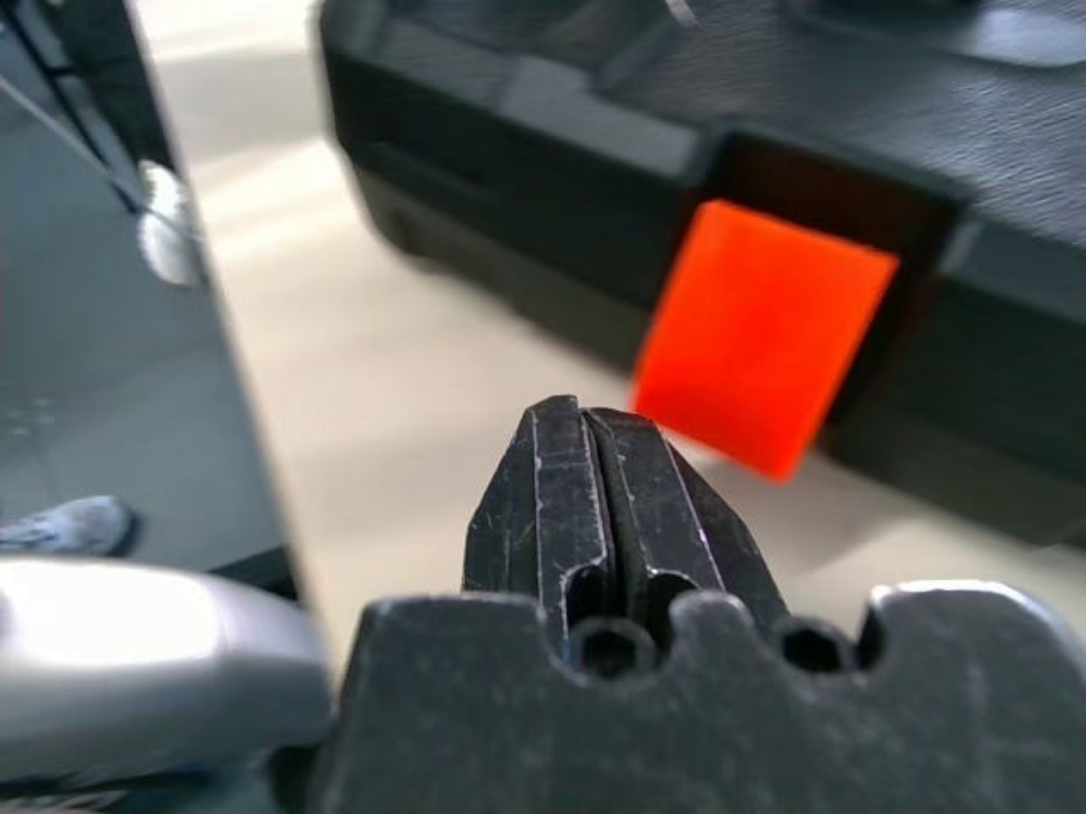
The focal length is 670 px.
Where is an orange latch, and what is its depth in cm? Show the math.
Location: (764, 333)
Opposite edges: (702, 443), (802, 228)
Size in pixels = √((802 - 702)² + (443 - 228)²) = 237 px
Actual size ≈ 3.8 cm
Distance = focal length · actual size / size in pixels = 670 · 3.8 / 237 = 10.7 cm
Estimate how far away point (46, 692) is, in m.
0.282
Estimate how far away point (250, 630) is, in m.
0.352
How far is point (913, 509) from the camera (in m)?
0.125
